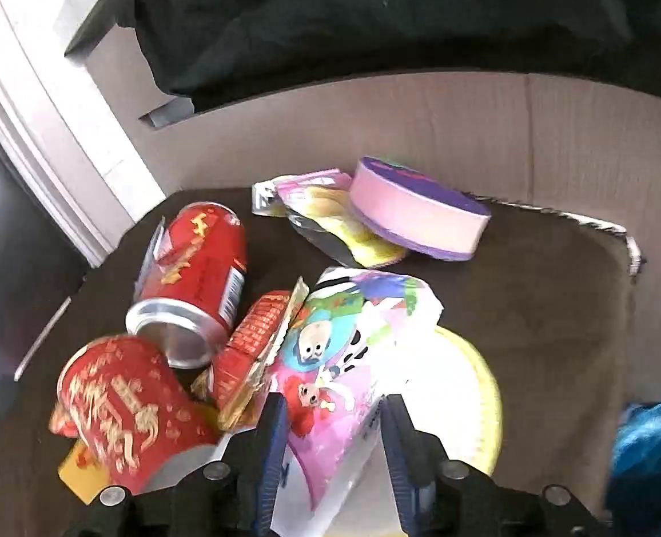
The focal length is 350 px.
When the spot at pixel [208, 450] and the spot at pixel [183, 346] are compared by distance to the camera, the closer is the spot at pixel [208, 450].
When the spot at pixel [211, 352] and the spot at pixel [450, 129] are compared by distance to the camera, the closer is the spot at pixel [211, 352].
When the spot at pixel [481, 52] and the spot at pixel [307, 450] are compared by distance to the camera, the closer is the spot at pixel [307, 450].
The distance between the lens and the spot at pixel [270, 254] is 27.1cm.
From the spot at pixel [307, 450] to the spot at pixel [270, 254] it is 18.5cm.
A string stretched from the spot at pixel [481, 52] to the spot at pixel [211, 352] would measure 23.3cm.
